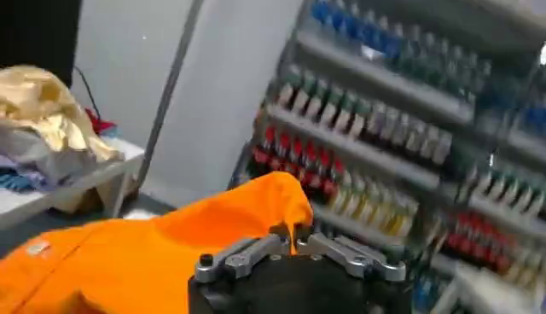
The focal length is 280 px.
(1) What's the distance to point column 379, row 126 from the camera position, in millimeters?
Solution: 1323
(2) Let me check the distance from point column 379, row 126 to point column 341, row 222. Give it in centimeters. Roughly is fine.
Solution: 49
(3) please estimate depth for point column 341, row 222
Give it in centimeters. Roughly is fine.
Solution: 136
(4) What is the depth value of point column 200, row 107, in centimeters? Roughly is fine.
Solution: 188
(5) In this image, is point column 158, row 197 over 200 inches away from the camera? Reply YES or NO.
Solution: NO
